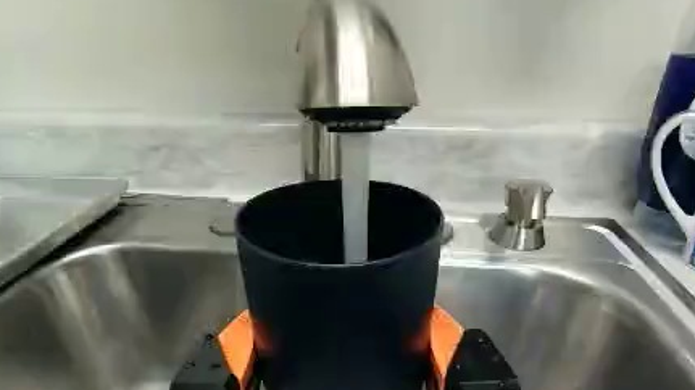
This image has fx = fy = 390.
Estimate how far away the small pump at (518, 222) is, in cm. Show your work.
Actual size ≈ 7.0 cm
Edges: (514, 250), (525, 178)
Apparent size = √((525 − 514)² + (250 − 178)²) = 73 px
Depth = focal length × actual size ÷ apparent size = 390 × 7.0 ÷ 73 = 37.4 cm
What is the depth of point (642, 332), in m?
0.298
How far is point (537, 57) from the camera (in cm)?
40.5
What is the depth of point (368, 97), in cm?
14.6
